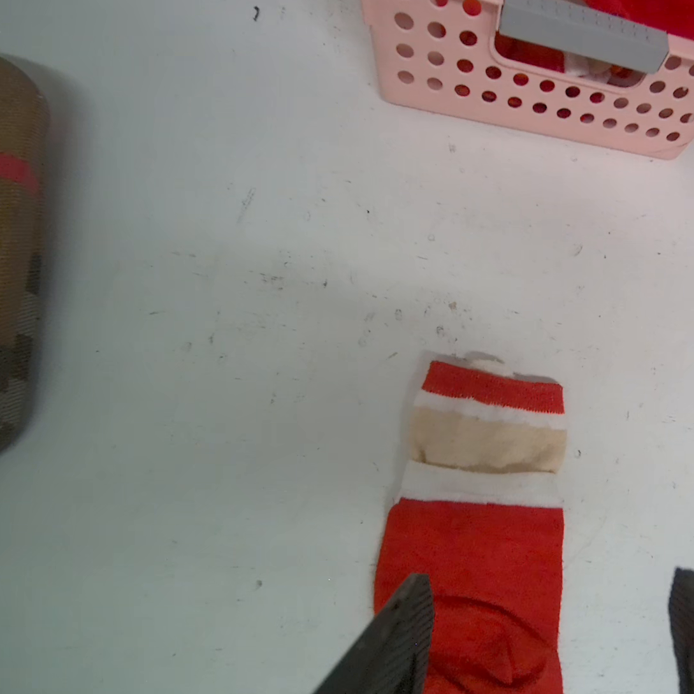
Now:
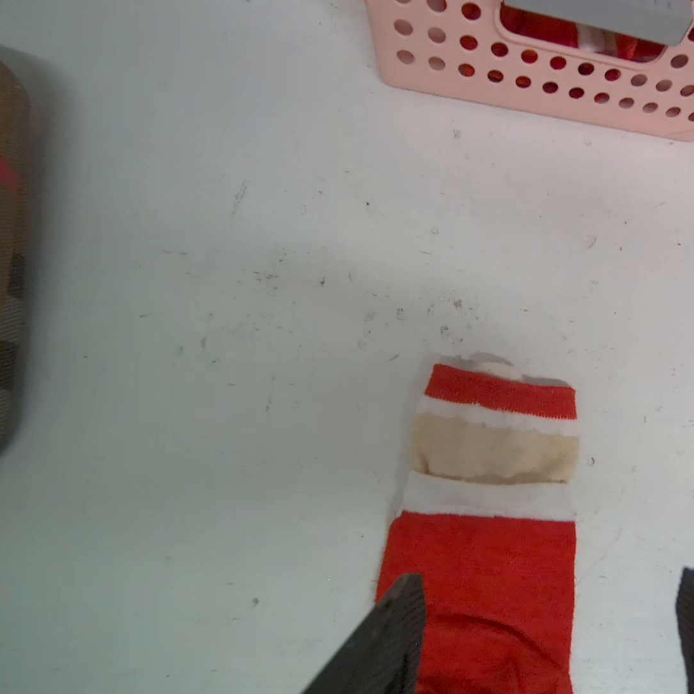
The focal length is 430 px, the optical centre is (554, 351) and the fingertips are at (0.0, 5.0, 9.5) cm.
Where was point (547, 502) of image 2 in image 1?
[537, 490]
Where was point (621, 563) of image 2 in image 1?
[606, 548]
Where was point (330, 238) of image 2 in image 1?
[332, 243]
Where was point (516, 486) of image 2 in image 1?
[508, 475]
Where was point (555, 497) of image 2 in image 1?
[544, 485]
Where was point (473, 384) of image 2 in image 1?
[468, 380]
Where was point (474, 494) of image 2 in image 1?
[468, 482]
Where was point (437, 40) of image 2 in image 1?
[436, 63]
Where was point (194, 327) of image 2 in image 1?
[202, 325]
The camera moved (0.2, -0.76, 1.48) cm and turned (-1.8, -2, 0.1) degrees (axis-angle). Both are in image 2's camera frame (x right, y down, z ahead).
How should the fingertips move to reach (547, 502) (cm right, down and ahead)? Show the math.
Match in image 1: (537, 490)
Lens distortion: small
Corrected for the turn = (537, 490) rotated by (1.8, 2, -0.1) degrees = (552, 475)
Parallax in y = 475 - 502 = -27 px
Pixels from centre = 475 - 351 = 124 px
Depth = (focal length × move down - pixels from centre × move ahead) / parallax = (430 × (-0.76) - 124 × 1.48) / (-27) = (-326.8 - 183.52) / (-27) = -510.32 / (-27) = 18.9 cm
Right of the camera ≈ -0.3 cm
Down from the camera ≈ 6.2 cm
Offset = (right, down, depth) - fingertips = (-0.3, 6.2, 18.9) - (0.0, 5.0, 9.5) = (-0.3, 1.2, 9.4) cm
Between the fingers? no
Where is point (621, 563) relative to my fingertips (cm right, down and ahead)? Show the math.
Match in image 1: (606, 548)
Lens distortion: small
Corrected for the turn = (606, 548) rotated by (1.8, 2, -0.1) degrees = (621, 533)
Parallax in y = 533 - 563 = -30 px
Pixels from centre = 533 - 351 = 182 px
Depth = (focal length × move down - pixels from centre × move ahead) / parallax = (430 × (-0.76) - 182 × 1.48) / (-30) = (-326.8 - 269.36) / (-30) = -596.16 / (-30) = 19.9 cm
Right of the camera ≈ 3.1 cm
Down from the camera ≈ 9.2 cm
Offset = (right, down, depth) - fingertips = (3.1, 9.2, 19.9) - (0.0, 5.0, 9.5) = (3.1, 4.2, 10.4) cm
Between the fingers? no
